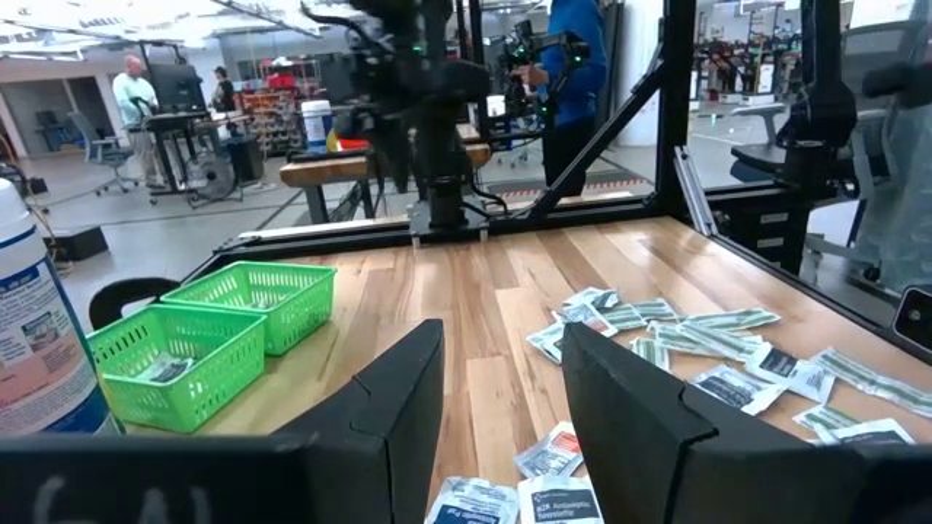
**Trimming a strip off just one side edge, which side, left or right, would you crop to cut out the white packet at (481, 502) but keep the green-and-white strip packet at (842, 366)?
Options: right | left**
left

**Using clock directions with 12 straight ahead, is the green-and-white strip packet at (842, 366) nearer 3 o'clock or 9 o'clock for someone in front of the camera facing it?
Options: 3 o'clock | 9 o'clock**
9 o'clock

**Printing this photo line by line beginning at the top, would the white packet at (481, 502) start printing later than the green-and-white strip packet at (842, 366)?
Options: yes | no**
yes

